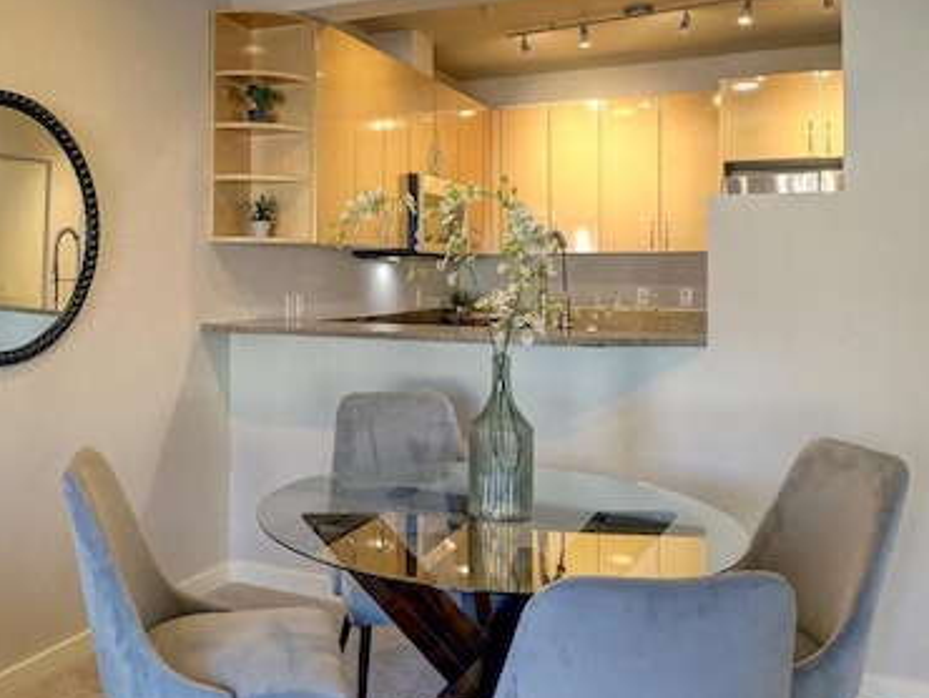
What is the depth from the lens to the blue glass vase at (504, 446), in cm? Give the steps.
Edge pixels: (501, 351), (500, 522)
True size across the view ≈ 39.2 cm
Size in pixels = √((501 - 500)² + (522 - 351)²) = 171 px
Focal length ≈ 890 px
Depth = focal length × true size / size in pixels = 890 × 39.2 / 171 = 204.0 cm
